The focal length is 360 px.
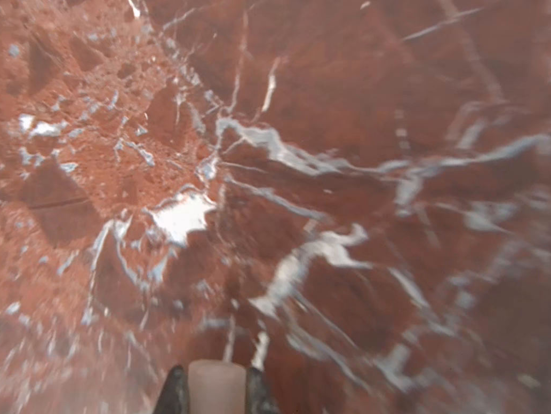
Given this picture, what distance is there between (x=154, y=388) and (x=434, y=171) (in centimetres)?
11.4

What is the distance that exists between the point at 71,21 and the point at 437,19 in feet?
0.461

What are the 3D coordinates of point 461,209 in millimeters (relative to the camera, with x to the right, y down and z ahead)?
(59, 0, 131)

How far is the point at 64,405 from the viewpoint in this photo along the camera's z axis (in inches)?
4.37

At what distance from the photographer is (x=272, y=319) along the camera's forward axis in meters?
0.120

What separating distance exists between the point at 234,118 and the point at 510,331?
10.6 centimetres

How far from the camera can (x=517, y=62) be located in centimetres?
14.0

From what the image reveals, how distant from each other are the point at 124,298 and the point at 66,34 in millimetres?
99

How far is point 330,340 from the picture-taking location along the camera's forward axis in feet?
0.398

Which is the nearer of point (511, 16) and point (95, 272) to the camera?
point (95, 272)

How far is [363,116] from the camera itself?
0.133 metres

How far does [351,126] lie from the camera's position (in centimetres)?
13.2

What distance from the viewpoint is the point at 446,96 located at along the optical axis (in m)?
0.136

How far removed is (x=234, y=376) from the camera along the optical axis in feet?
0.292

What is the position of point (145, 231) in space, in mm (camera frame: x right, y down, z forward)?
(-46, 8, 121)

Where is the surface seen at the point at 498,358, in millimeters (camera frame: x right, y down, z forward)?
(65, 42, 125)

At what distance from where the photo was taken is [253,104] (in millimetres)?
130

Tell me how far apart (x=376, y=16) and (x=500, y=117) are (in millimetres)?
53

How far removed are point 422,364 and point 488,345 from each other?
20mm
